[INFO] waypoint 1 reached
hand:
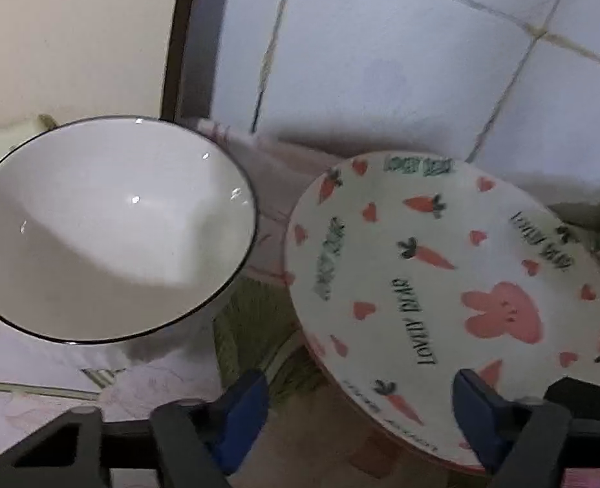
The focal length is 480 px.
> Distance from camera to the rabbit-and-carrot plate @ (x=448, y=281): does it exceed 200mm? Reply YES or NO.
YES
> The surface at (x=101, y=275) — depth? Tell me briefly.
About 217mm from the camera.
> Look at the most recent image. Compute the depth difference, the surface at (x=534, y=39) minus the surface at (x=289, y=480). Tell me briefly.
About 76mm further away.
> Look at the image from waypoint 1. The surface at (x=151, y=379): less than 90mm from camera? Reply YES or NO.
NO
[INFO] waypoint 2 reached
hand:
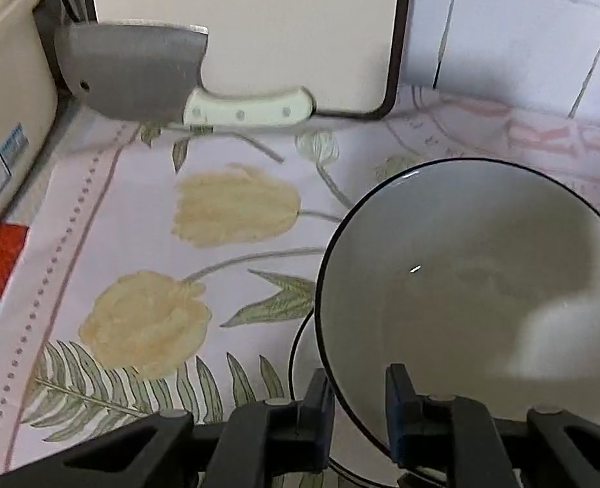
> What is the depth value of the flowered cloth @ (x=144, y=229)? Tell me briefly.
It's roughly 354mm from the lens.
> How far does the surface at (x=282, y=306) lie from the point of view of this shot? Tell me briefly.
That's 317mm.
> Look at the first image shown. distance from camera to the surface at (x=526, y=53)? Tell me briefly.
Close to 258mm.
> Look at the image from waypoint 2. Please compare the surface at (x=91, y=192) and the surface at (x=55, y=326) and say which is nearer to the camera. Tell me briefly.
The surface at (x=55, y=326), it seems.
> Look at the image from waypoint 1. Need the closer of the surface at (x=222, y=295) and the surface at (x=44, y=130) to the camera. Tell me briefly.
The surface at (x=222, y=295) is nearer.
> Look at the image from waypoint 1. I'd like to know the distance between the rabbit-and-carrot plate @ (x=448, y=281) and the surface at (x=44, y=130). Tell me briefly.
approx 243mm
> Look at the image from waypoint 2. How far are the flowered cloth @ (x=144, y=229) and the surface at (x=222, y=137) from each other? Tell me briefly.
I get 106mm.
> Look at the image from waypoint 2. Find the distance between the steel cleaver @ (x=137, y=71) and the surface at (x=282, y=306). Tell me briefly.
Around 250mm, point to point.
